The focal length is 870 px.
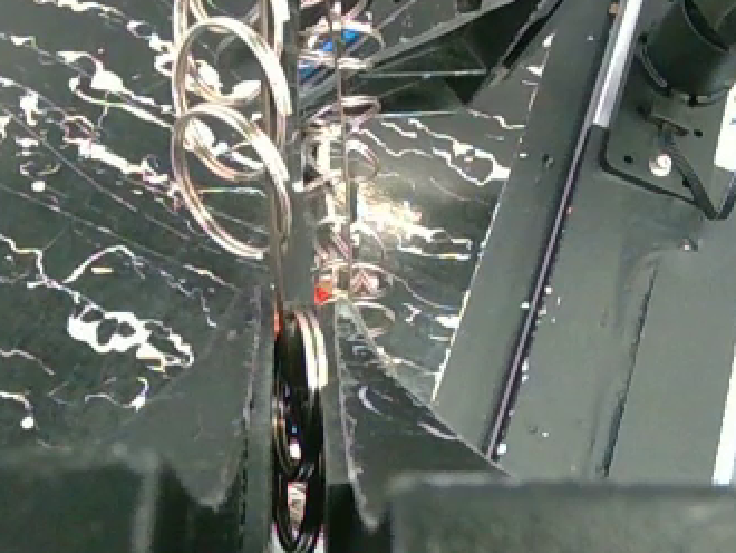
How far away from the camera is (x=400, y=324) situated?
505mm

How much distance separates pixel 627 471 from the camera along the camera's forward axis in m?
0.497

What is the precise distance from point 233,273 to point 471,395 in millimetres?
152

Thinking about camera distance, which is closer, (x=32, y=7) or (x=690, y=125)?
(x=32, y=7)

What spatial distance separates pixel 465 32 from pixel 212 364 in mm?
202

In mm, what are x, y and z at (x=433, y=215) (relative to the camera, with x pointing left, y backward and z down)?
(-39, -532, -38)

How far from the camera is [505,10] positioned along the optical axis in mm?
266

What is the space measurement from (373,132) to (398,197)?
46mm

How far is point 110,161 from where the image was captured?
50.6 centimetres

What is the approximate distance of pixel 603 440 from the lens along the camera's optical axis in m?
0.502

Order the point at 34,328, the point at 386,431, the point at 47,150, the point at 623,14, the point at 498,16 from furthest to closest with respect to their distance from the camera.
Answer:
the point at 623,14, the point at 47,150, the point at 34,328, the point at 498,16, the point at 386,431

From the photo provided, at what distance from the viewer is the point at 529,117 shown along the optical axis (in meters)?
0.570

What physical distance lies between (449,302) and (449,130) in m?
0.115

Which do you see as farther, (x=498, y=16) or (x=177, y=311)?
(x=177, y=311)

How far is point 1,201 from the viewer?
0.487 metres

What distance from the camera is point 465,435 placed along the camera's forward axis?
8.7cm

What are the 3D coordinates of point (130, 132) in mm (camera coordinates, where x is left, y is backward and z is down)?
(144, -514, -87)

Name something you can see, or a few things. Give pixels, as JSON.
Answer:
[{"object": "keyring", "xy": [311, 61]}]
